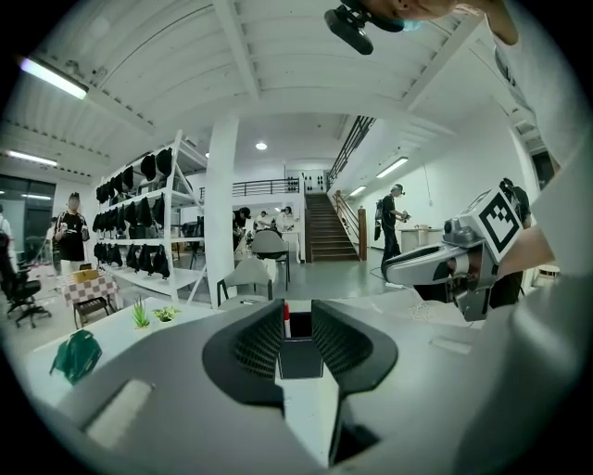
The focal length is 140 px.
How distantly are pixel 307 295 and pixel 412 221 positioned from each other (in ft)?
10.270

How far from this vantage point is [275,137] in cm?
535.1

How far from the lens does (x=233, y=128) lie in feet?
4.574

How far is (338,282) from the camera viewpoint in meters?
1.964

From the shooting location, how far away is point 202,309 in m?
0.455

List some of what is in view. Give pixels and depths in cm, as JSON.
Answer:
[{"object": "holder", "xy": [299, 357], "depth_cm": 20.2}]

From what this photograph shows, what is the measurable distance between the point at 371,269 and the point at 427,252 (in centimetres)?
266.4

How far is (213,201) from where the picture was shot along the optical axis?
1.278m

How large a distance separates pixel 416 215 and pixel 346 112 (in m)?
2.739

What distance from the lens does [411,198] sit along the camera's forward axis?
2.813 metres

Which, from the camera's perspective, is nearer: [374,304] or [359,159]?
[374,304]

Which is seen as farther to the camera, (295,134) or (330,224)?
(295,134)

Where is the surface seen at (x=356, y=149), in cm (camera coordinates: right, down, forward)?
(148.6, -215.2, 311.0)

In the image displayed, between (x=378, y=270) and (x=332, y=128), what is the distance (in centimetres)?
570.1

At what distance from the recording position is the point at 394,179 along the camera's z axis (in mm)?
3403

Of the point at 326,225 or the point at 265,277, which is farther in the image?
the point at 326,225

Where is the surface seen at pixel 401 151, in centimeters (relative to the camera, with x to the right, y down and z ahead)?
(237.5, -189.0, 249.9)

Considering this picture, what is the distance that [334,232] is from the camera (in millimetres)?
3936
